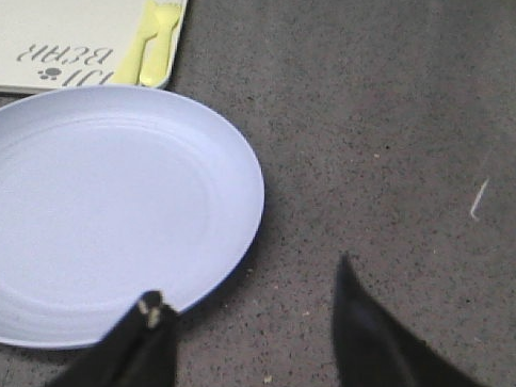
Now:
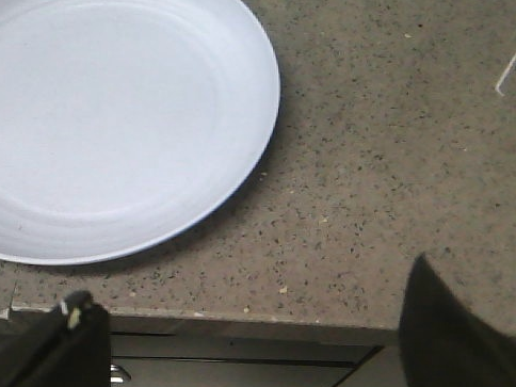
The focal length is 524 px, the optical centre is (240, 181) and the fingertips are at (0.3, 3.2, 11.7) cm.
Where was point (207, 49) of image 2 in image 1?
[200, 164]
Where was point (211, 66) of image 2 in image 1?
[203, 178]
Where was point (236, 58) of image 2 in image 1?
[226, 170]
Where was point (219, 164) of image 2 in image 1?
[207, 260]
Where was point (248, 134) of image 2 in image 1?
[235, 234]
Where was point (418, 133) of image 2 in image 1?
[390, 237]
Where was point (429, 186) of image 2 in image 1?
[403, 283]
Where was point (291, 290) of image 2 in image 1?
[276, 380]
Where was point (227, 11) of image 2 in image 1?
[219, 133]
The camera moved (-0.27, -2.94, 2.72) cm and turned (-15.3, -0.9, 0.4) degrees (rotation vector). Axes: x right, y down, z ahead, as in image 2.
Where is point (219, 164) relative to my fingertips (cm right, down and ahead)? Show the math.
Same point in image 1: (207, 260)
Lens distortion: small
With the camera's turn undone = (207, 260) rotated by (15.3, 0.9, -0.4) degrees = (215, 119)
Disparity in y = 119 - 164 = -45 px
Pixels from centre = 119 - 181 = -62 px
Depth = (focal length * move down - pixels from centre * move ahead) / disparity = (524 * (-2.94) - (-62) * 2.72) / (-45) = (-1540.56 - (-168.64)) / (-45) = -1371.92 / (-45) = 30.5 cm
Right of the camera = (x - centre x) * depth / focal length = (219 - 240) * 30.5 / 524 = -1.2 cm
Down from the camera = (y - centre y) * depth / focal length = (164 - 181) * 30.5 / 524 = -1.0 cm
From the fingertips = (right, down, depth) - fingertips = (-1.2, -1.0, 30.5) - (0.3, 3.2, 11.7) = (-1.5, -4.2, 18.8) cm
Is that point where the fingertips would close? no
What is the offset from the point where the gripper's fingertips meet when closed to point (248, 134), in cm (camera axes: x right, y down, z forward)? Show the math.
Same point in image 1: (235, 234)
Lens distortion: small
With the camera's turn undone = (235, 234) rotated by (15.3, 0.9, -0.4) degrees = (243, 93)
Disparity in y = 93 - 134 = -41 px
Pixels from centre = 93 - 181 = -88 px
Depth = (focal length * move down - pixels from centre * move ahead) / disparity = (524 * (-2.94) - (-88) * 2.72) / (-41) = (-1540.56 - (-239.36)) / (-41) = -1301.2 / (-41) = 31.7 cm
Right of the camera = (x - centre x) * depth / focal length = (248 - 240) * 31.7 / 524 = 0.5 cm
Down from the camera = (y - centre y) * depth / focal length = (134 - 181) * 31.7 / 524 = -2.8 cm
From the fingertips = (right, down, depth) - fingertips = (0.5, -2.8, 31.7) - (0.3, 3.2, 11.7) = (0.2, -6.0, 20.0) cm
Is that point where the fingertips would close? no
